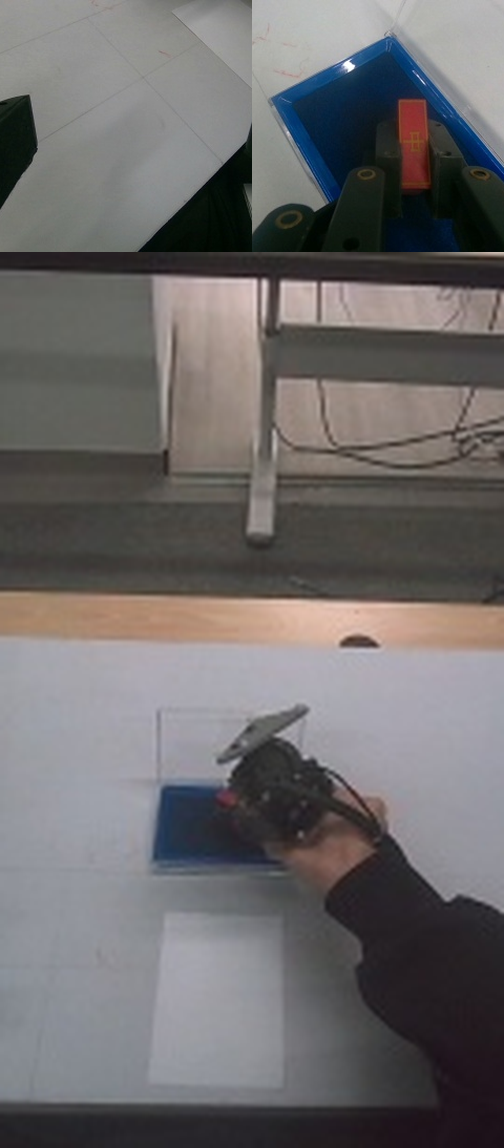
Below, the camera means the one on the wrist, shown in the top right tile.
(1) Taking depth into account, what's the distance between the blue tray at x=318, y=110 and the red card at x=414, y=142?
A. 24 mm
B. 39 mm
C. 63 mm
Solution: C. 63 mm
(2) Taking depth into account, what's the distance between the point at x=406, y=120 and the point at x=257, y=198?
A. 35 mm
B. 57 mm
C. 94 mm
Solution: C. 94 mm
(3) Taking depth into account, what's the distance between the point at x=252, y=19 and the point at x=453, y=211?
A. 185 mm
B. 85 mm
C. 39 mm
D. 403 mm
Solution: A. 185 mm
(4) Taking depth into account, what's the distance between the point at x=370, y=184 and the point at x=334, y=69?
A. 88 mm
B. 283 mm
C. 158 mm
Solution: A. 88 mm
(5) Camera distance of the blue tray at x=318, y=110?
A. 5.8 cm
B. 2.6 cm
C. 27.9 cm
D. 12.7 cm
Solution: D. 12.7 cm
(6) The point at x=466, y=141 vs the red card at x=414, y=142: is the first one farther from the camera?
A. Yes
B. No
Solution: A. Yes
